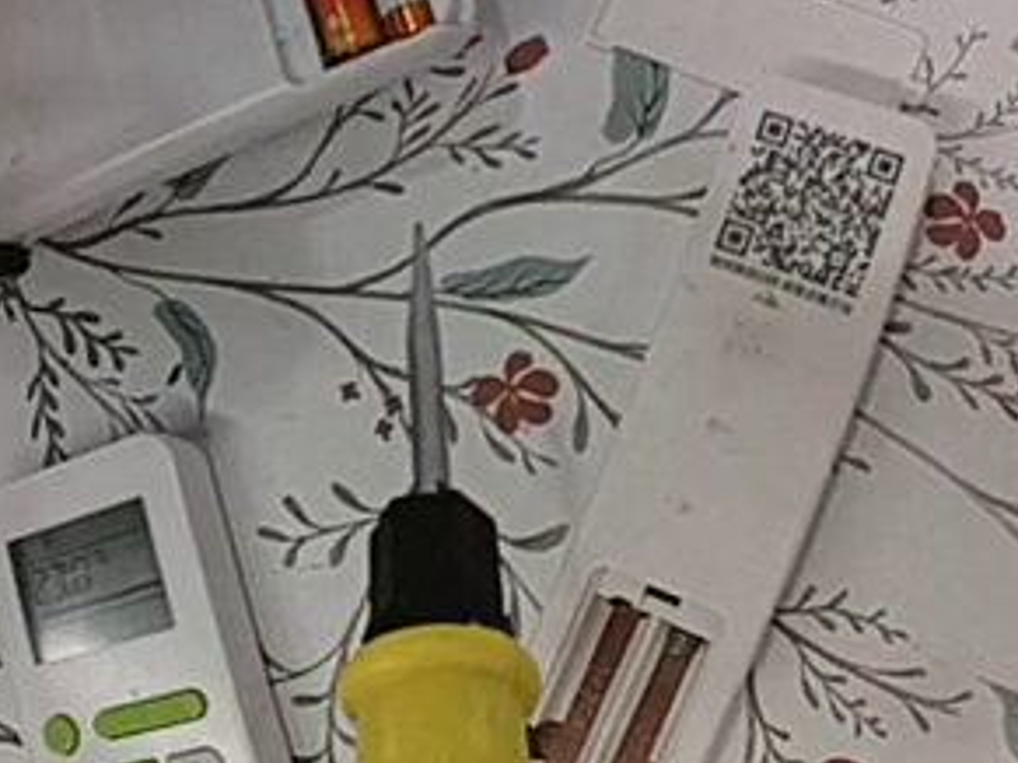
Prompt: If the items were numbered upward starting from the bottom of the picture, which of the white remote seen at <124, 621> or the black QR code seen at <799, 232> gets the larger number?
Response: the black QR code

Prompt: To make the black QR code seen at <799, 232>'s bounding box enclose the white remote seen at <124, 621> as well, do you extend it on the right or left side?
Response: left

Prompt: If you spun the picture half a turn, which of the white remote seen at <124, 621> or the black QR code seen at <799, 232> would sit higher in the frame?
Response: the white remote

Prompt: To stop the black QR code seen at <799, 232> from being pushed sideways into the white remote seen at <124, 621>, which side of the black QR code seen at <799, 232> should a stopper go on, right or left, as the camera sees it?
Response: left

